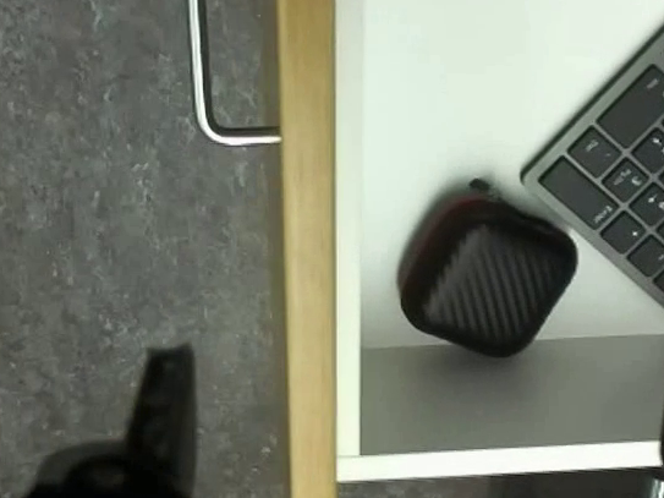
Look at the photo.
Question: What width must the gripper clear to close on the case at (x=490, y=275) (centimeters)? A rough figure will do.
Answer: Probably around 7 cm.

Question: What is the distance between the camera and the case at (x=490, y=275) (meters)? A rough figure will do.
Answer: 0.41 m.

